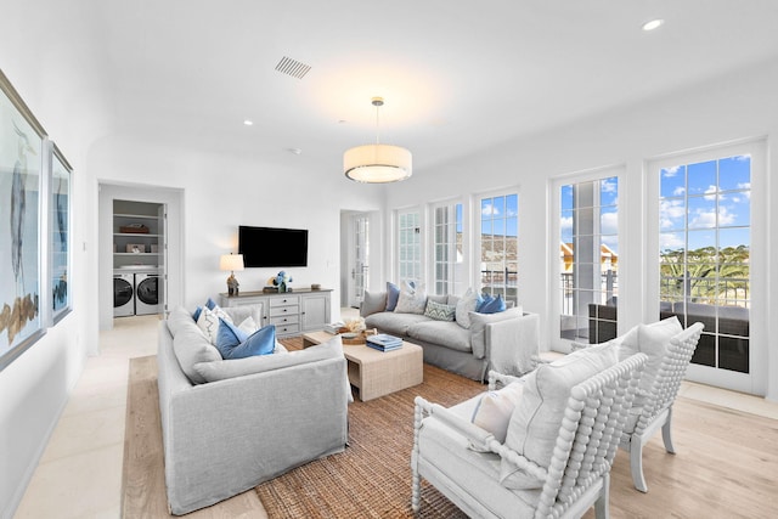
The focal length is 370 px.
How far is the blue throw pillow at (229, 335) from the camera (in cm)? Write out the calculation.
Edge pixels: (243, 331), (223, 359)
Real size ≈ 21.0 cm
Size in the image = √((243 - 223)² + (359 - 331)²) = 34 px
Depth = focal length · real size / size in the image = 370 · 21.0 / 34 = 228.5 cm
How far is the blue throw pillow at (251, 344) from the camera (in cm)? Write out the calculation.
Edge pixels: (224, 357), (274, 350)
Real size ≈ 30.7 cm
Size in the image = √((274 - 224)² + (357 - 350)²) = 50 px
Depth = focal length · real size / size in the image = 370 · 30.7 / 50 = 227.2 cm
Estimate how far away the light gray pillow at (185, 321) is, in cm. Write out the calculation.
Edge pixels: (167, 327), (195, 321)
Real size ≈ 22.4 cm
Size in the image = √((195 - 167)² + (327 - 321)²) = 29 px
Depth = focal length · real size / size in the image = 370 · 22.4 / 29 = 285.8 cm
